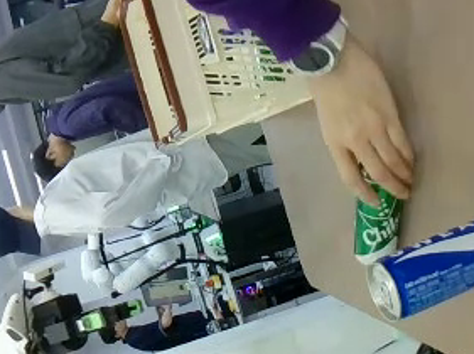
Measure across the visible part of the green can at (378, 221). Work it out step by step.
Actual size ≈ 4.8 cm
Endpoints: (357, 220), (399, 222)
Apparent size = √((399 − 357)² + (222 − 220)²) = 42 px
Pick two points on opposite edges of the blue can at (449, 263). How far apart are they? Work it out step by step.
Actual size ≈ 5.0 cm
Endpoints: (437, 235), (461, 292)
Apparent size = √((461 − 437)² + (292 − 235)²) = 62 px
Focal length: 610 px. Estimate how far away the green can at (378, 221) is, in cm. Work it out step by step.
Distance = focal length × actual size / apparent size = 610 × 4.8 / 42 = 69.7 cm
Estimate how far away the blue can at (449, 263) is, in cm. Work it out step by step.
Distance = focal length × actual size / apparent size = 610 × 5.0 / 62 = 49.2 cm
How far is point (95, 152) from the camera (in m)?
1.98
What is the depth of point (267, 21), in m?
0.52
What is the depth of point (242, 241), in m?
3.42
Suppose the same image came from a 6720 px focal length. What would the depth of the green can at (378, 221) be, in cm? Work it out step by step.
Distance = focal length × actual size / apparent size = 6720 × 4.8 / 42 = 768.0 cm
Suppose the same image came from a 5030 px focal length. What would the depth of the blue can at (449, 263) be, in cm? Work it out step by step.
Distance = focal length × actual size / apparent size = 5030 × 5.0 / 62 = 405.6 cm
